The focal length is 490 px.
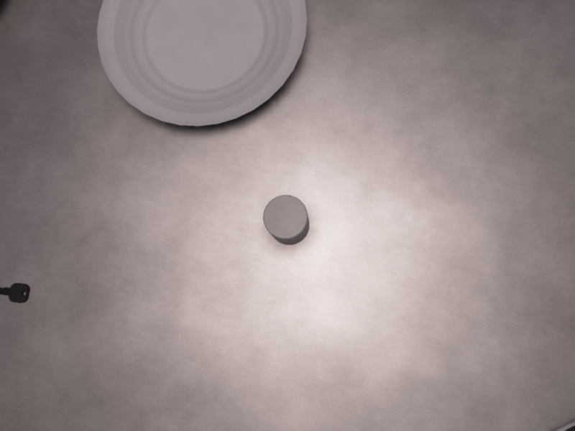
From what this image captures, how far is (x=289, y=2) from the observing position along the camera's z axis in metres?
0.475

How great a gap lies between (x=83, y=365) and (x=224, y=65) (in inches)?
12.36

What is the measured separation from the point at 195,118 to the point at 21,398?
303 mm

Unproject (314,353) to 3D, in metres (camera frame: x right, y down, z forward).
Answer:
(0.024, 0.123, 0.439)

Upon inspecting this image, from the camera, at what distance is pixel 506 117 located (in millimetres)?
460

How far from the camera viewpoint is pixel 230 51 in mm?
486

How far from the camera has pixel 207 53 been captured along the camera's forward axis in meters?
0.488

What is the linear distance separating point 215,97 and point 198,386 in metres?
0.269

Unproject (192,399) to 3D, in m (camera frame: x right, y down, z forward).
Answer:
(-0.085, 0.165, 0.441)

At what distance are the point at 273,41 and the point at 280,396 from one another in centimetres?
33.3

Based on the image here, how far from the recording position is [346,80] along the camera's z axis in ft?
1.565

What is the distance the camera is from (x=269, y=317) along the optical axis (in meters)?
0.447

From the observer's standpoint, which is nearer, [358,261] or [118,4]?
[358,261]

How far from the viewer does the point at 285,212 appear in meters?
0.409

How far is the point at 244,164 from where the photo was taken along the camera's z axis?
0.471m

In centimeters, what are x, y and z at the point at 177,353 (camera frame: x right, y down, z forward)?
(-10.0, 12.5, 44.8)

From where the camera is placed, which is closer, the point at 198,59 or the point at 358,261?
the point at 358,261

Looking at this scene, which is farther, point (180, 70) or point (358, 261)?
point (180, 70)

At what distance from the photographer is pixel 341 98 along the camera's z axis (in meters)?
0.475

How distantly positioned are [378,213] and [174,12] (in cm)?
28.7

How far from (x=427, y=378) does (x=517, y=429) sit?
0.275 feet
